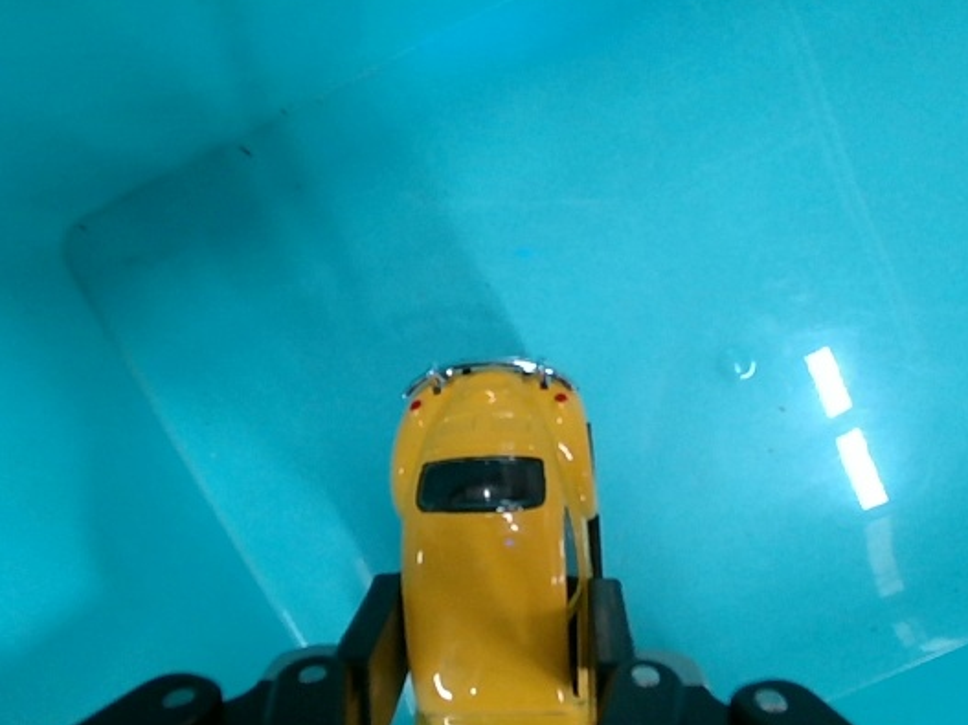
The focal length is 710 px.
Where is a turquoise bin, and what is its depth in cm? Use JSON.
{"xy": [777, 175], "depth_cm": 18.4}
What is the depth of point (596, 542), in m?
0.17
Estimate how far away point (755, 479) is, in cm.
20.0
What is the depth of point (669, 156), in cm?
18.3
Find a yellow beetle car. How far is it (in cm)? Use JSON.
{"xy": [493, 454], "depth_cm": 15.0}
